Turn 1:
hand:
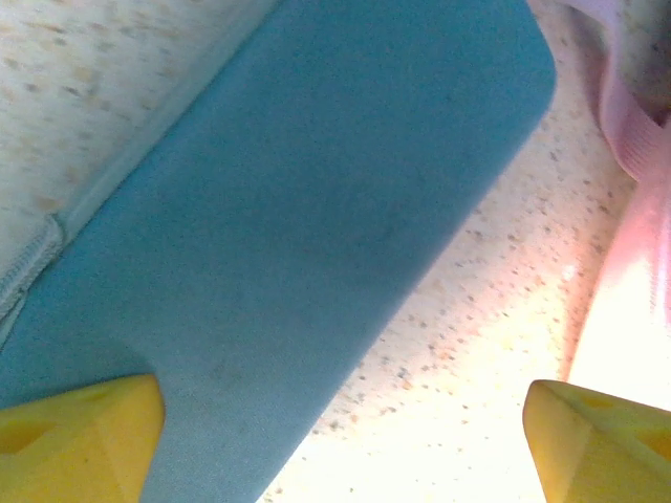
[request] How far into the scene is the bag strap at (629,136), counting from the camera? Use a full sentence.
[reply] The depth of the bag strap at (629,136) is 17.5 centimetres.
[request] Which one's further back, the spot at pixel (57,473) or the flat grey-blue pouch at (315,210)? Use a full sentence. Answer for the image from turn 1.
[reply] Of the spot at pixel (57,473) and the flat grey-blue pouch at (315,210), the more remote from the camera is the flat grey-blue pouch at (315,210).
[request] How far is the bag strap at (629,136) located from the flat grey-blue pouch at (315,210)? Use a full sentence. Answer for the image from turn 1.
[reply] The flat grey-blue pouch at (315,210) lies at a distance from the bag strap at (629,136) of about 15.5 centimetres.
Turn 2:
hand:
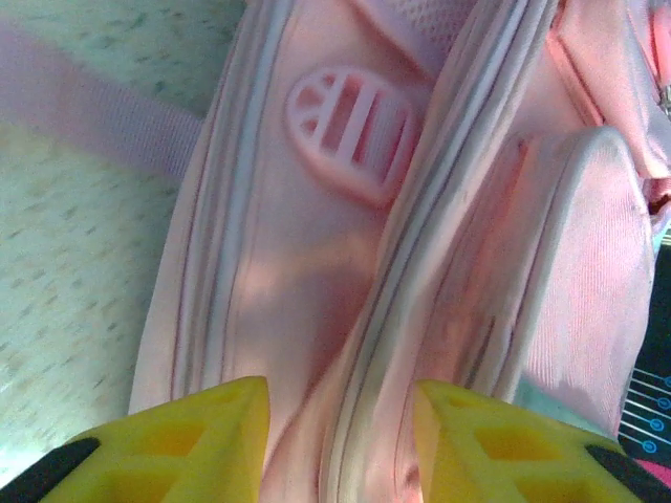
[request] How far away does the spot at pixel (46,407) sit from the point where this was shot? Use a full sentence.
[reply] From the look of it, the spot at pixel (46,407) is 13.4 centimetres from the camera.
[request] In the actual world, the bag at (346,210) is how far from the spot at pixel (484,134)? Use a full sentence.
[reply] Going straight from the bag at (346,210) to the spot at pixel (484,134) covers 4.9 centimetres.
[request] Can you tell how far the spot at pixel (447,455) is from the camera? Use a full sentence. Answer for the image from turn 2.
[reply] The estimated depth of the spot at pixel (447,455) from the camera is 6.8 centimetres.
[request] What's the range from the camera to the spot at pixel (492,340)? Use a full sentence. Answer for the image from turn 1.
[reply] The depth of the spot at pixel (492,340) is 17.4 centimetres.
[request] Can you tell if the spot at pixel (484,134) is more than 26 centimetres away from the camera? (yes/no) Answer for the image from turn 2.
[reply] No
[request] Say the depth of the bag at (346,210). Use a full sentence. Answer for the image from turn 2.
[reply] Seen from the camera, the bag at (346,210) lies at a depth of 13.6 centimetres.
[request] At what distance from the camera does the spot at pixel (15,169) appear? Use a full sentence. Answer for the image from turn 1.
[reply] The distance between the lens and the spot at pixel (15,169) is 10.3 centimetres.
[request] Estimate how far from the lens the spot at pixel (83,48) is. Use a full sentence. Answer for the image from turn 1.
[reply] The camera sees the spot at pixel (83,48) at a depth of 10.3 centimetres.
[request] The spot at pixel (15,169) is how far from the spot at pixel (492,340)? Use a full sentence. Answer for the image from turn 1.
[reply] The direct distance between the spot at pixel (492,340) and the spot at pixel (15,169) works out to 17.5 centimetres.
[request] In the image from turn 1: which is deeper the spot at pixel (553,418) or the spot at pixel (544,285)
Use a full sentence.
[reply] When the spot at pixel (553,418) and the spot at pixel (544,285) are compared by camera distance, the farther is the spot at pixel (544,285).
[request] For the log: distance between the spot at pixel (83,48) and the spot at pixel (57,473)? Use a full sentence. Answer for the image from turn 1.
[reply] The spot at pixel (83,48) and the spot at pixel (57,473) sit about 9.7 centimetres from each other.
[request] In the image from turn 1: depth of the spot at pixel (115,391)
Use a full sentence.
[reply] In camera coordinates, the spot at pixel (115,391) has a depth of 8.1 centimetres.
